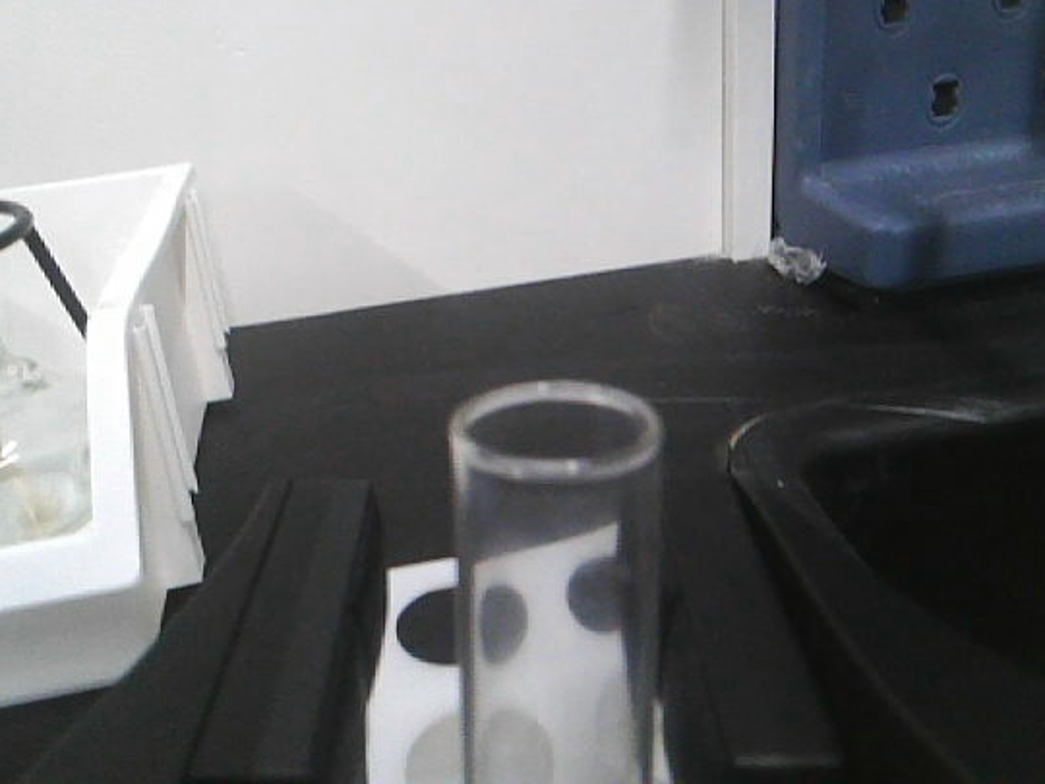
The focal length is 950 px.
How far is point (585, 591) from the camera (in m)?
0.09
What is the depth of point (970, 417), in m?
0.41
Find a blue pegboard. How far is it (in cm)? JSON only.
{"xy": [953, 53], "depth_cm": 53.8}
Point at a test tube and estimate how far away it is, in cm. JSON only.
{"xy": [552, 455], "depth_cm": 9.0}
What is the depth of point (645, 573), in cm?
8.8
